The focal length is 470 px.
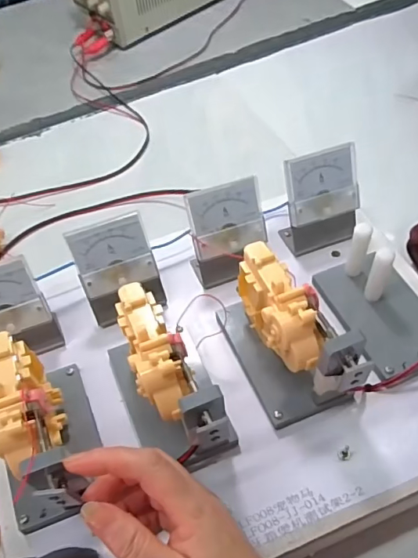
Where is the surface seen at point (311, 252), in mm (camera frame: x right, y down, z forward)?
(97, -19, 459)

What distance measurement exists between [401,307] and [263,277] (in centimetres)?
14.1

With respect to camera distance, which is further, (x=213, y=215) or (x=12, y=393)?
(x=213, y=215)

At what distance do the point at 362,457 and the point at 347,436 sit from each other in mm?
19

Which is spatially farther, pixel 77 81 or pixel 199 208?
pixel 77 81

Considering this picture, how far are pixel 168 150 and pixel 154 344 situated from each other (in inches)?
17.56

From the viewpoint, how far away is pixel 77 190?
653 millimetres

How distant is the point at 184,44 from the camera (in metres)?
0.891

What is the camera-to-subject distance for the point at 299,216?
439 millimetres

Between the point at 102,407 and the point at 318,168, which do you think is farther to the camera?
the point at 318,168

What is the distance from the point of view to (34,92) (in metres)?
0.835

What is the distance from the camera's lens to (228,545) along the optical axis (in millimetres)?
233

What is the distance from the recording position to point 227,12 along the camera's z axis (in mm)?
947

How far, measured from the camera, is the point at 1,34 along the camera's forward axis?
0.936m

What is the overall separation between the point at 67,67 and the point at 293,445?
2.554 feet

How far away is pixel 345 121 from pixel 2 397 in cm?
60.5

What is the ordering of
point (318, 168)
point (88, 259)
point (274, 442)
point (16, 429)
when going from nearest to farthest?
point (16, 429) < point (274, 442) < point (88, 259) < point (318, 168)

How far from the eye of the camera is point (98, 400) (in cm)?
36.6

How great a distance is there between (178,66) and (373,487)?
2.392ft

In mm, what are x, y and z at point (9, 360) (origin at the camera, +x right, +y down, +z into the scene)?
(-133, 57, 310)

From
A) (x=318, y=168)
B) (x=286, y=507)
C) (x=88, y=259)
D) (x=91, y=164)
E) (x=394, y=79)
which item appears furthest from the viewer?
(x=394, y=79)

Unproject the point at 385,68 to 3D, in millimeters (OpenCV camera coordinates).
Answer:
(265, -298, 786)

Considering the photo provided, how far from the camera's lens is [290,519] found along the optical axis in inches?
11.64
